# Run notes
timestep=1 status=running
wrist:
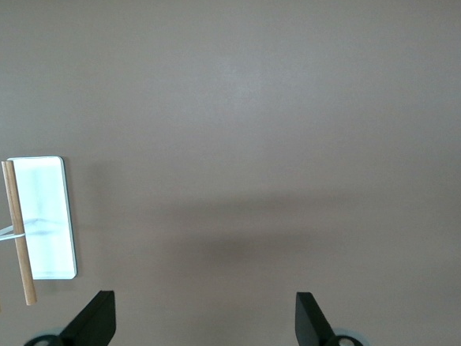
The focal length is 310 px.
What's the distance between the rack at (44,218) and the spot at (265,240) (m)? 0.422 m
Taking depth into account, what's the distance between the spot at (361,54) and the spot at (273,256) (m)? 0.378 m
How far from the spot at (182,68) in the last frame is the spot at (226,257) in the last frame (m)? 0.348 m
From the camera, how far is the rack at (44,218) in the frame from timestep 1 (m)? 0.574 m
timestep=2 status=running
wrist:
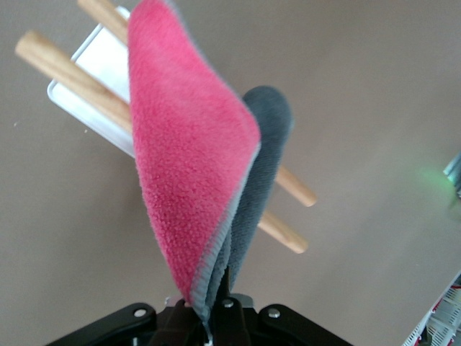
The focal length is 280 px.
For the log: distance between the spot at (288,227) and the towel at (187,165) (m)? 0.134 m
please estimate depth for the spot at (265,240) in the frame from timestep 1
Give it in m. 0.560 m
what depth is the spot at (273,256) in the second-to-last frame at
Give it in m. 0.563 m
